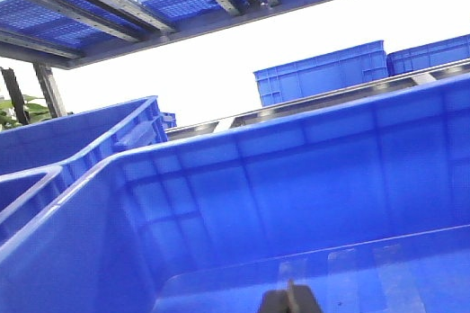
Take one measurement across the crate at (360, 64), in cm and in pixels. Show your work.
True size ≈ 37.7 cm
Edges: (258, 89), (385, 58)
Size in pixels = √((385 - 258)² + (89 - 58)²) = 131 px
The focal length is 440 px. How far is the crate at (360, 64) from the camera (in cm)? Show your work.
Distance = focal length · true size / size in pixels = 440 · 37.7 / 131 = 126.6 cm
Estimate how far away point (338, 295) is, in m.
0.413
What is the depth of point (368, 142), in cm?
42.7
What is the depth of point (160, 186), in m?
0.466
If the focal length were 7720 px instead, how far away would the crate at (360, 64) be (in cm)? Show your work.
Distance = focal length · true size / size in pixels = 7720 · 37.7 / 131 = 2221.7 cm
